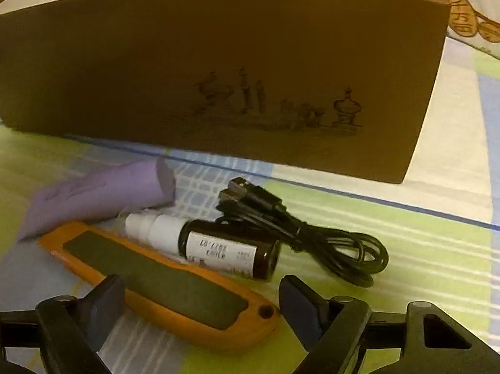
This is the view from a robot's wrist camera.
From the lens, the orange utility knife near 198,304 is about 6.3 inches away.
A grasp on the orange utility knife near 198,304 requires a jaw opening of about 1.2 inches.
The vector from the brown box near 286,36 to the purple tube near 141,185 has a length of 4.5 inches.
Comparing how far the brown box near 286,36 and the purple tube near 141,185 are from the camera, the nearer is the brown box.
